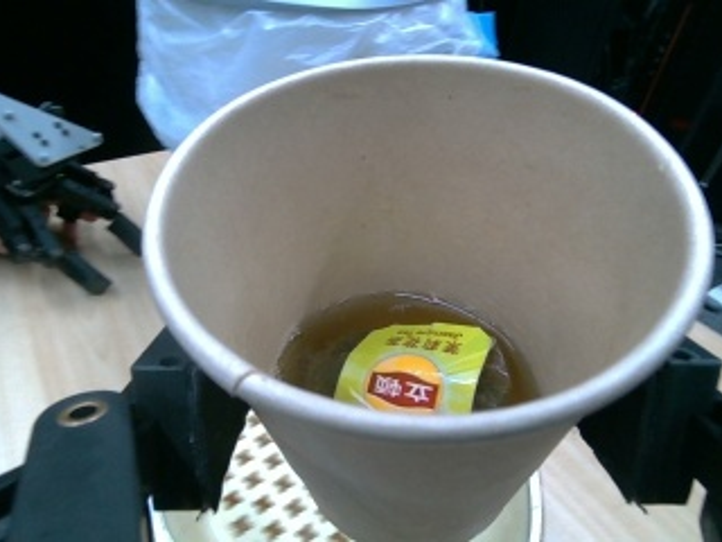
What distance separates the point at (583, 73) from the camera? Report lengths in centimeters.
151.7 centimeters
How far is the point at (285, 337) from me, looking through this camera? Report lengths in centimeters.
11.9 centimeters
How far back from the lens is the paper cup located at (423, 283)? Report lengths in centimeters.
13.9 centimeters
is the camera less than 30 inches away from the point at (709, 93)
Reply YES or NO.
NO
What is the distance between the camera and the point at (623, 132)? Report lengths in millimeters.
74 millimeters
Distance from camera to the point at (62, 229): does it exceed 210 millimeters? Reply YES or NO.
YES
